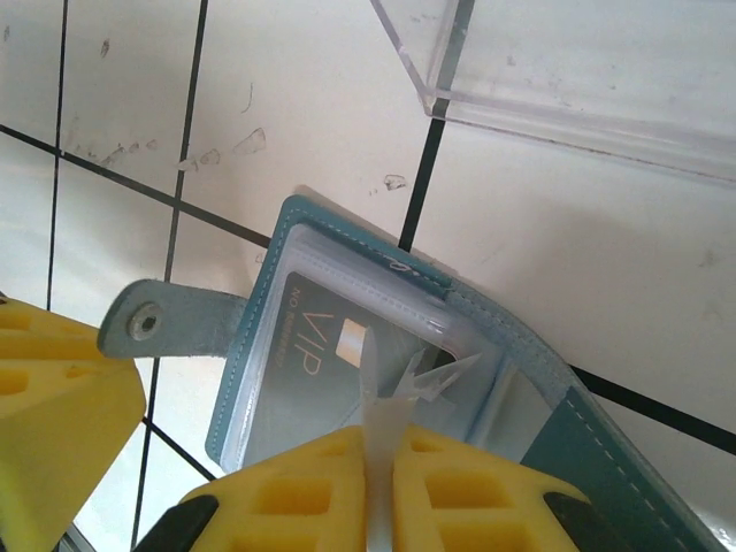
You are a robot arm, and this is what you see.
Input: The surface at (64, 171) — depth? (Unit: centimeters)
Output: 22.1 cm
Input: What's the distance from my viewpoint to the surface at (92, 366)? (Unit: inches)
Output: 4.0 in
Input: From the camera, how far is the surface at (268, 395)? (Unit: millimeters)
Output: 144 mm
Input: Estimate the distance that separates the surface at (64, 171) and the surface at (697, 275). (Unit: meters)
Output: 0.257 m
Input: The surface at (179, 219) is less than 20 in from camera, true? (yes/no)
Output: Yes
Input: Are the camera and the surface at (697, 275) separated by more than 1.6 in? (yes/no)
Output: Yes
